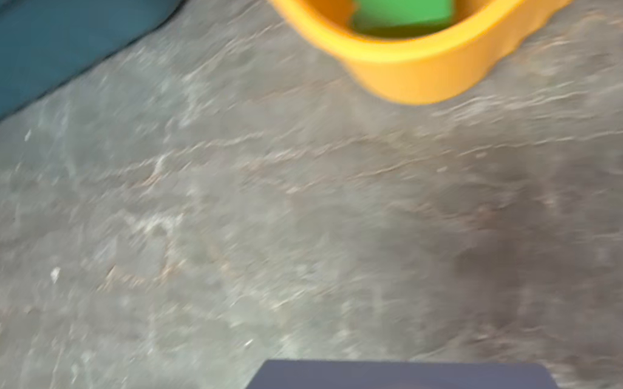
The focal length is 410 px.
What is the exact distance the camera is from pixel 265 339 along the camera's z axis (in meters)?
0.194

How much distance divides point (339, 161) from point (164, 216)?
0.310 ft

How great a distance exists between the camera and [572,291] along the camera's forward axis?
0.148 meters

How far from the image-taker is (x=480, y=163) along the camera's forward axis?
17.2cm

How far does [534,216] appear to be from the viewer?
159 millimetres

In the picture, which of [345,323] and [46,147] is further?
[46,147]

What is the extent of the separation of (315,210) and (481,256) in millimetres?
79

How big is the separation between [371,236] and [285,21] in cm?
11.7

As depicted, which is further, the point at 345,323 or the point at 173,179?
the point at 173,179

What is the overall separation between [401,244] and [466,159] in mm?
46

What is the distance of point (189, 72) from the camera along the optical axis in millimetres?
240

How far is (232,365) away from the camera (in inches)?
7.77

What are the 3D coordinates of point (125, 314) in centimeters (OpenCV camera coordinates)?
(-8.8, 5.6, 22.4)

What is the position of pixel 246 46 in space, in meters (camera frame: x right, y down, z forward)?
(-0.031, -0.073, 0.230)

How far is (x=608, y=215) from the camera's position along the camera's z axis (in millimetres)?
148

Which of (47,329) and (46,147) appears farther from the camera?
(46,147)

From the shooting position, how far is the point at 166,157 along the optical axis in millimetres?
234
